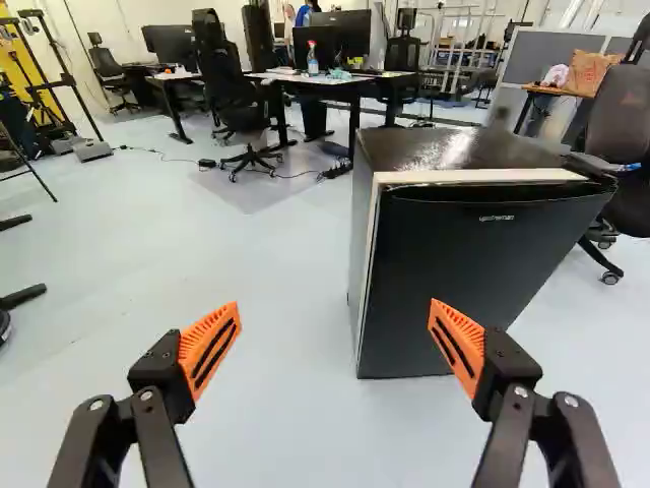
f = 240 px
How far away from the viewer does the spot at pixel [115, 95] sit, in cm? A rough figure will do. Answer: 479 centimeters, roughly.
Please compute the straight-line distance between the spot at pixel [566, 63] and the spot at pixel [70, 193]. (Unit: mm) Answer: The distance is about 5033 millimeters.
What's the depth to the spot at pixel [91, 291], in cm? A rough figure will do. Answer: 130 centimeters from the camera.
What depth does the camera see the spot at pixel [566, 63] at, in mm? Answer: Somewhere near 2343 millimeters.
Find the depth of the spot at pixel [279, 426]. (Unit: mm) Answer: The camera is 824 millimeters from the spot at pixel [279, 426].
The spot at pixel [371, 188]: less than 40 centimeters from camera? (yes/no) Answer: No
